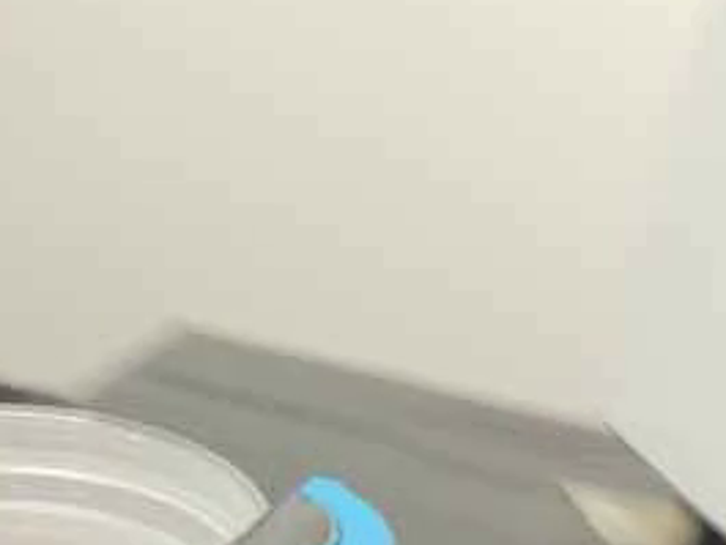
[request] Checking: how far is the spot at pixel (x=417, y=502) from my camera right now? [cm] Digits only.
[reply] 56
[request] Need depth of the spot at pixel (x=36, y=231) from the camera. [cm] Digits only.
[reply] 103
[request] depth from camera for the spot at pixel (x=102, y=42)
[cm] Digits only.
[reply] 101
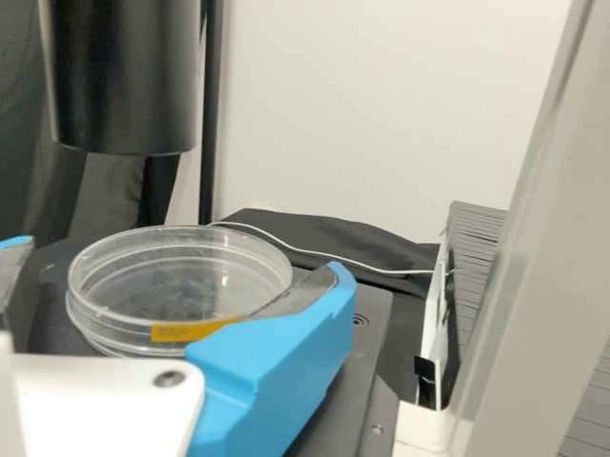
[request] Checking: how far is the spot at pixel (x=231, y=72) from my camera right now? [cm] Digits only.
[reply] 86
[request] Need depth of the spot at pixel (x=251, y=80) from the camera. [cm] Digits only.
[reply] 85
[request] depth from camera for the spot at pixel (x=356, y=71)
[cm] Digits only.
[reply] 78
